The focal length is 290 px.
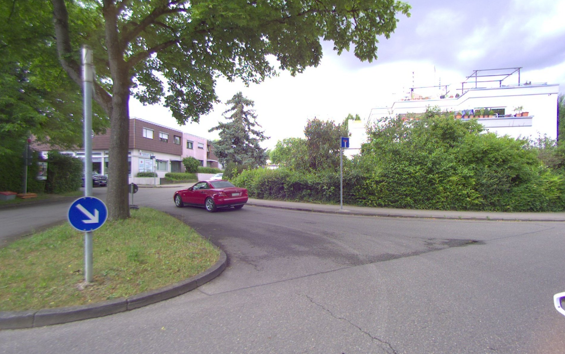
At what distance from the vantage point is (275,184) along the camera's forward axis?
1617 cm

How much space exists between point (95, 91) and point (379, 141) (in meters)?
12.7

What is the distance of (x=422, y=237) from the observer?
7.39 metres

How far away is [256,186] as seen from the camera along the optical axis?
55.6 feet

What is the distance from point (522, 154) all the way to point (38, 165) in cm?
2636

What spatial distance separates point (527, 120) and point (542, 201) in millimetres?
9648

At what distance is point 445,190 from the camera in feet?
42.5

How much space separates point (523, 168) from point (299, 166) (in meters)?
10.7

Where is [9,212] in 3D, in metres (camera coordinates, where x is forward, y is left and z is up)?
(10.81, 10.00, -1.24)

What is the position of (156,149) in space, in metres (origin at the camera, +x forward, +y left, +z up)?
(36.73, 15.75, 3.27)

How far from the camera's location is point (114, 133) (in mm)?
7384

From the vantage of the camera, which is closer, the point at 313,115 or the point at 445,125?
the point at 445,125

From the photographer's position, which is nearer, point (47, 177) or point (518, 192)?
point (518, 192)

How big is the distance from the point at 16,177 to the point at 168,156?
929 inches

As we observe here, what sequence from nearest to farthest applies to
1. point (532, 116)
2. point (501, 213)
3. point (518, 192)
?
point (501, 213) → point (518, 192) → point (532, 116)

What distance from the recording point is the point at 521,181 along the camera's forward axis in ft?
44.8

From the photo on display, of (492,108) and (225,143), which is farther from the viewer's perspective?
(492,108)

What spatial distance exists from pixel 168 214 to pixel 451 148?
12.4 metres

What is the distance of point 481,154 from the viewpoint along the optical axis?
43.7ft

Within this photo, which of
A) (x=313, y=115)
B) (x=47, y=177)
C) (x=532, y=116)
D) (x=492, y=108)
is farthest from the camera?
(x=492, y=108)

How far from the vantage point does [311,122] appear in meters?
16.1

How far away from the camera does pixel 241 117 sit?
24.3 metres

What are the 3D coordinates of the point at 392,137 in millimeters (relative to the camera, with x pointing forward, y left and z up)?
(13552, -5059, 1722)
